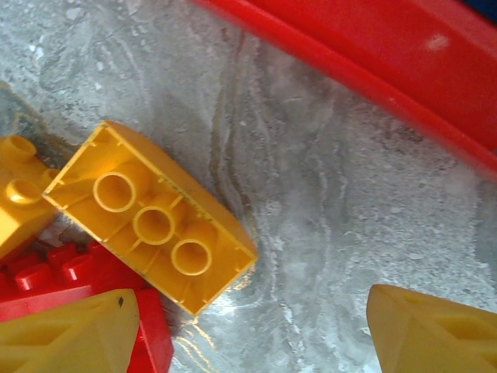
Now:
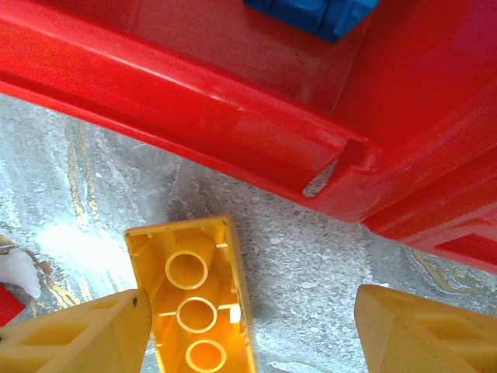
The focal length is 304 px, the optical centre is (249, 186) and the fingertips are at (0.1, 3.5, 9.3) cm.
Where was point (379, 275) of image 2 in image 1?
[481, 254]
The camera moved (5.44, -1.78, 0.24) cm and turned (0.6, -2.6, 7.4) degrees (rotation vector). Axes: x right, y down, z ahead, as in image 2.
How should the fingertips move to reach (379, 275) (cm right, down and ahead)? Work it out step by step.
In image 1: (481, 254)
Lens distortion: small
With the camera's turn undone = (481, 254) rotated by (-0.6, 2.6, -7.4) degrees = (512, 227)
Shift in x = 512 - 379 = 133 px
Pixels from centre = 512 - 249 = 263 px
Depth = (focal length * move right - pixels from centre * move ahead) / shift = (304 * 5.44 - 263 * 0.24) / 133 = (1653.76 - 63.12) / 133 = 1590.64 / 133 = 12.0 cm
Right of the camera = (x - centre x) * depth / focal length = (379 - 249) * 12.0 / 304 = 5.1 cm
Down from the camera = (y - centre y) * depth / focal length = (275 - 186) * 12.0 / 304 = 3.5 cm
From the fingertips = (right, down, depth) - fingertips = (5.1, 3.5, 12.0) - (0.1, 3.5, 9.3) = (5.0, 0.0, 2.7) cm
Between the fingers? no
